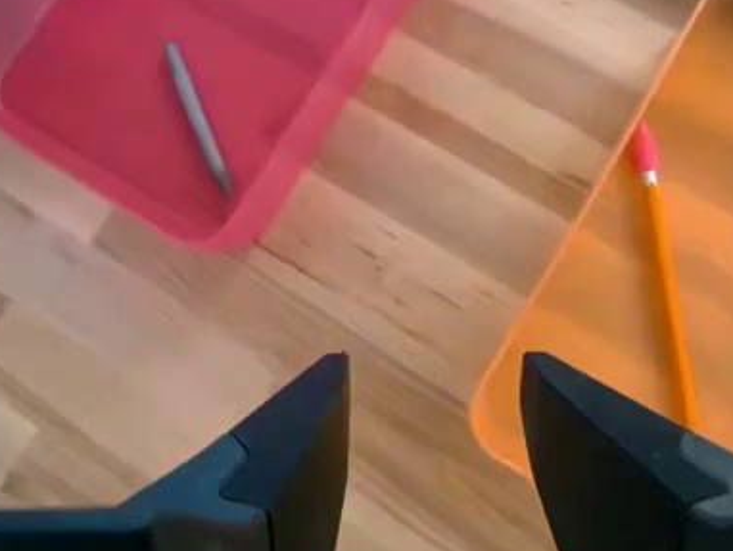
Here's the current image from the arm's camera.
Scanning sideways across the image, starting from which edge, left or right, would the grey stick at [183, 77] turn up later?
right
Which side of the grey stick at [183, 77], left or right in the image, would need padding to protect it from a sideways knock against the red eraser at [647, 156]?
right
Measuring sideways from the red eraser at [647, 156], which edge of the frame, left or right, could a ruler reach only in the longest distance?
left
